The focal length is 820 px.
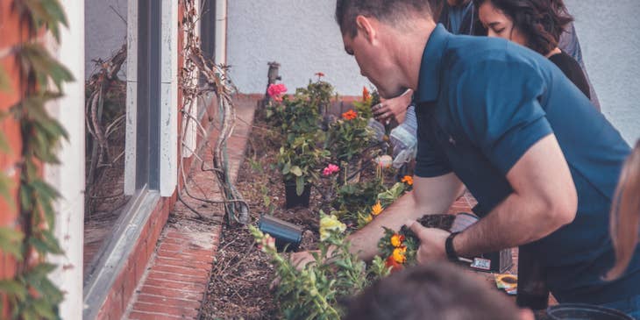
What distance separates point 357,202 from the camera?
4.39 m

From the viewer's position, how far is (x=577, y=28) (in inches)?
317

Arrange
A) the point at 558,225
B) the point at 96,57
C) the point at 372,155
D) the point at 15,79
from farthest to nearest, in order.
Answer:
the point at 372,155, the point at 96,57, the point at 558,225, the point at 15,79

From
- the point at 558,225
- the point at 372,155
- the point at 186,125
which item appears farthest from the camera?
the point at 372,155

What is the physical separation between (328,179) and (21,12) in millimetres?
3961

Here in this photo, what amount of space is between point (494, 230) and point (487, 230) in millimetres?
42

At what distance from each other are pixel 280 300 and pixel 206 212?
4.79 feet

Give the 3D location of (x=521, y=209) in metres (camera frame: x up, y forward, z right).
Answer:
(-0.13, 2.17, 0.53)

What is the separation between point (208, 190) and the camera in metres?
4.62

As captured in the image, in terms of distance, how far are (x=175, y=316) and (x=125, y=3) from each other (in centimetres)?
131

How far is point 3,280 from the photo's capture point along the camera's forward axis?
1528mm

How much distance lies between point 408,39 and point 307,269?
2.57ft

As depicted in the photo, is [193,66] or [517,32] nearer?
[517,32]

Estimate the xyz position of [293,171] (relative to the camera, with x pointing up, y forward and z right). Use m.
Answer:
(-0.06, 4.53, -0.15)

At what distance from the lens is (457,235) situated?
8.16 feet

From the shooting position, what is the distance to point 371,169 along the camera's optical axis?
5.65m

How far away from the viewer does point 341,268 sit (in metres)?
2.78

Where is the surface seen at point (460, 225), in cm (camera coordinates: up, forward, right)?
(-23, 281, 48)

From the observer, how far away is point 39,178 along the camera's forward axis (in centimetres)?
164

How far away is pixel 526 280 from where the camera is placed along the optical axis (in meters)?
2.50

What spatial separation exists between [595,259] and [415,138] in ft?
7.56

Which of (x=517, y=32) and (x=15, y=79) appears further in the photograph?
(x=517, y=32)

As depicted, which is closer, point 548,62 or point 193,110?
point 548,62
